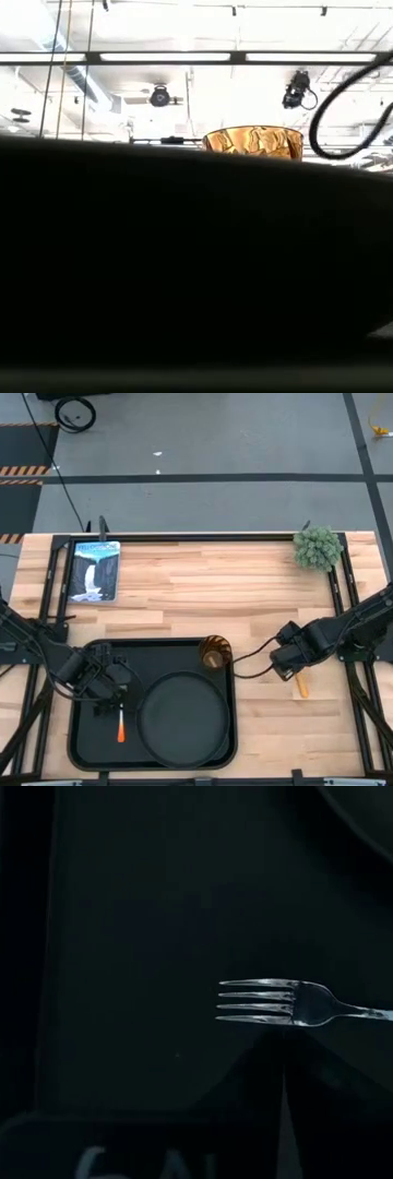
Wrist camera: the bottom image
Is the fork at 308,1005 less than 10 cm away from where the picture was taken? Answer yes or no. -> No.
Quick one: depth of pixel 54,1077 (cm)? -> Maybe 19.5 cm.
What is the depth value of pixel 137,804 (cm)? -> Estimated at 17.2 cm.
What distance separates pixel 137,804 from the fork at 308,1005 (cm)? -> It comes to 12.4 cm.
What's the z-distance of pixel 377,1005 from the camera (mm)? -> Maybe 159 mm.
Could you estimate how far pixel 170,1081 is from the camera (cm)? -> I'd say 18.4 cm.
